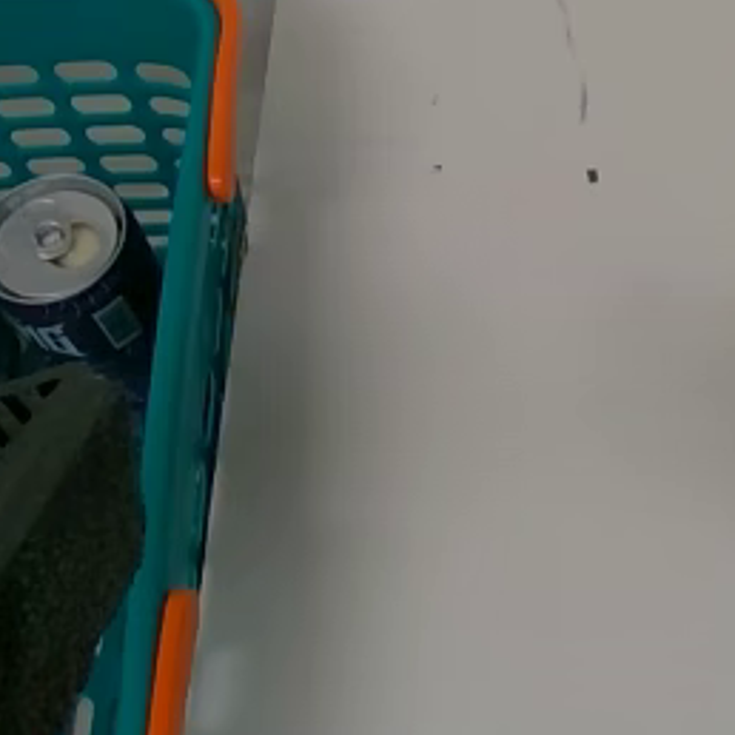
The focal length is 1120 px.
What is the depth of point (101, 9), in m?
0.427
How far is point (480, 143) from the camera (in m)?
0.427
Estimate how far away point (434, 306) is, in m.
0.393
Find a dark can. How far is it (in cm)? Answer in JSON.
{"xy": [61, 254], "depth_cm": 39.2}
